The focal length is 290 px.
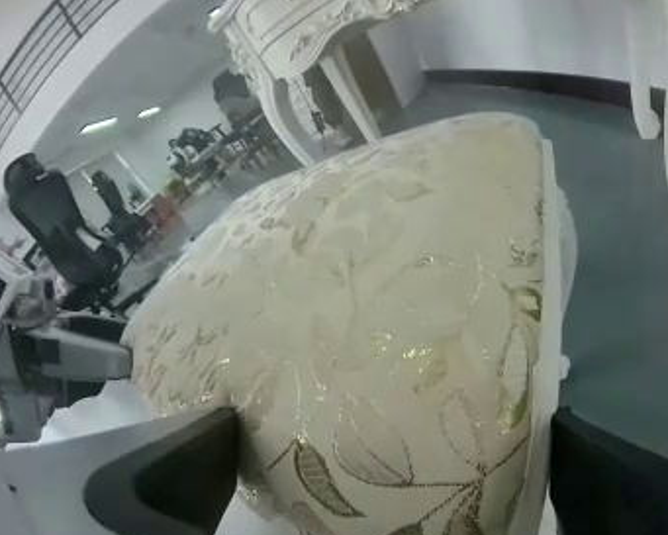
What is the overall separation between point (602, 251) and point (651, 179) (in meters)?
0.302

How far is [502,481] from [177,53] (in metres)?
5.496

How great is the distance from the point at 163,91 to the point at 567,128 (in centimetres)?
542.4

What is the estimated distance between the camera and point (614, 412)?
293 millimetres

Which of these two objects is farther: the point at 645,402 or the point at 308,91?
the point at 308,91

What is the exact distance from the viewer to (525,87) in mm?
1148

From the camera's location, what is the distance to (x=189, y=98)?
4.180 meters

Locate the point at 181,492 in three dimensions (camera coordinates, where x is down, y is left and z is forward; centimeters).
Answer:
(5.0, 3.7, 5.6)

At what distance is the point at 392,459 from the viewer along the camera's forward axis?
0.205ft

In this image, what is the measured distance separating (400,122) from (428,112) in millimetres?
192

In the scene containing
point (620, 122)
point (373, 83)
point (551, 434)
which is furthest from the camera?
point (373, 83)

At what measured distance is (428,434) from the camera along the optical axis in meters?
0.062

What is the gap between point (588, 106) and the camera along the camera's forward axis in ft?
2.572

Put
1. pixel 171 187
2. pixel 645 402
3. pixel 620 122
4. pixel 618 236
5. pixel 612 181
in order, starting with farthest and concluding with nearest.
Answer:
pixel 171 187 → pixel 620 122 → pixel 612 181 → pixel 618 236 → pixel 645 402

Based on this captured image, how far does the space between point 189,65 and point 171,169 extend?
1.735 m

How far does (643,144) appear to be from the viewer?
0.530 metres

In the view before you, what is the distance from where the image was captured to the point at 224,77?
331.3 centimetres

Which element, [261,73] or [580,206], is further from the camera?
[261,73]

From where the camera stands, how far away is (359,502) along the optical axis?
62 millimetres

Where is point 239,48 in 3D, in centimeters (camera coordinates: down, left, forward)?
(-58.0, 27.5, 68.5)

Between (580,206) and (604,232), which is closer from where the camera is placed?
(604,232)

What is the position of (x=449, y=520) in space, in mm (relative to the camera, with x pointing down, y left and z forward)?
(57, -23, 50)

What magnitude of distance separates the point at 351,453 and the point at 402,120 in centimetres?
198.7
